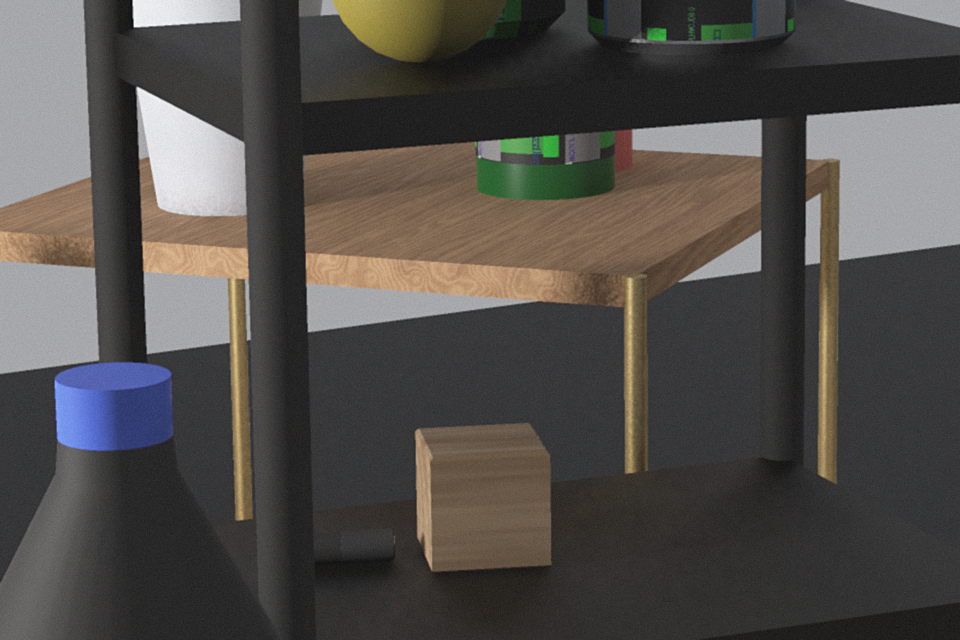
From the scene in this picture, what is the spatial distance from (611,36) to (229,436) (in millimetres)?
4404

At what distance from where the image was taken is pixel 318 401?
5570 mm

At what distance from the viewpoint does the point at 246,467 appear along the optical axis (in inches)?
60.75

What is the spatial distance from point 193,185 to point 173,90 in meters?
0.31

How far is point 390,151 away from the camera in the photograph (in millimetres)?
1437

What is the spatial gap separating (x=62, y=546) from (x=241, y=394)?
734 mm

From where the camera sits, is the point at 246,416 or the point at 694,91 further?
the point at 246,416

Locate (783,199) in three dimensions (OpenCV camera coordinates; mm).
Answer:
(111, -44, 1145)

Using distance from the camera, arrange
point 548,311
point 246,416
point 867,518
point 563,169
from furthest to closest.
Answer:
1. point 548,311
2. point 246,416
3. point 563,169
4. point 867,518

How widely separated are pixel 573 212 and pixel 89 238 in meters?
0.20

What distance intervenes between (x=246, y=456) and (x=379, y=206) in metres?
0.27

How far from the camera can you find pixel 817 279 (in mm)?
6508

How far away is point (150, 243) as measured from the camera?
1239 mm

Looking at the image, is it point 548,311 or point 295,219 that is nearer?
point 295,219

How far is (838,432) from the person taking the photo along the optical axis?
5.31 meters

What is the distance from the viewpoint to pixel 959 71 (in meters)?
0.96

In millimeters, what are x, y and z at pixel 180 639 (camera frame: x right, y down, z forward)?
(-76, 81, 795)

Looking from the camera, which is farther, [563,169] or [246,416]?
[246,416]

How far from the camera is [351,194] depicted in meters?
1.33

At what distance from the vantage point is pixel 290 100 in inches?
34.47

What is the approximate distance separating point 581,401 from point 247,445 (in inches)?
157.99

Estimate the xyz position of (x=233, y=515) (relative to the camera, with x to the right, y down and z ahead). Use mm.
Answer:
(-385, 305, 4878)

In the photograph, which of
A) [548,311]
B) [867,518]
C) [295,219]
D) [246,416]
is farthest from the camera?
[548,311]
